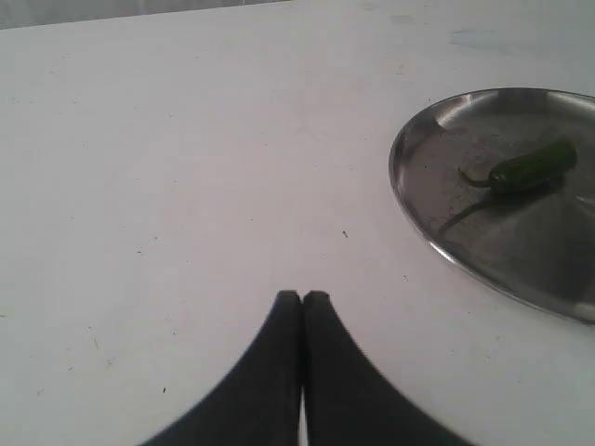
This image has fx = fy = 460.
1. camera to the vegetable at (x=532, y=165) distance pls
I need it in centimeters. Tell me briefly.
In this image, the depth of the vegetable at (x=532, y=165) is roughly 32.8 centimeters.
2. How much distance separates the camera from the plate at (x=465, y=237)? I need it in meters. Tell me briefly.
The plate at (x=465, y=237) lies at roughly 0.304 meters from the camera.
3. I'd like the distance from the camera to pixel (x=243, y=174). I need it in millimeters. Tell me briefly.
Along the camera's viewing axis, pixel (x=243, y=174) is 367 millimeters out.
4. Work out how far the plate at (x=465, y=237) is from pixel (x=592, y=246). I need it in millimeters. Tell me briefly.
Between the plate at (x=465, y=237) and pixel (x=592, y=246), the distance is 78 millimeters.
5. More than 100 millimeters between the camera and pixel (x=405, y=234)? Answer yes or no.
Yes
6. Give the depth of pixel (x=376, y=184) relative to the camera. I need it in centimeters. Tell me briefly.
From where the picture was taken, pixel (x=376, y=184) is about 35.3 centimeters away.
